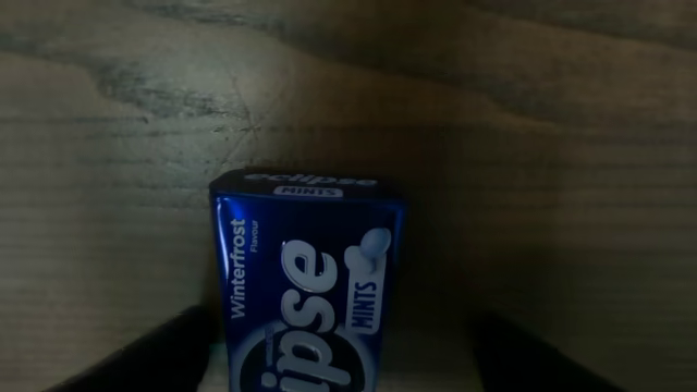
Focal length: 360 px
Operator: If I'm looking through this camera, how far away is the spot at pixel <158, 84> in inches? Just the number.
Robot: 3.3
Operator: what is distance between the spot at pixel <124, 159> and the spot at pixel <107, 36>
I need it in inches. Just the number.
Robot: 1.1
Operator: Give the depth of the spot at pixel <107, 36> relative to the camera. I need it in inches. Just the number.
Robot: 3.2
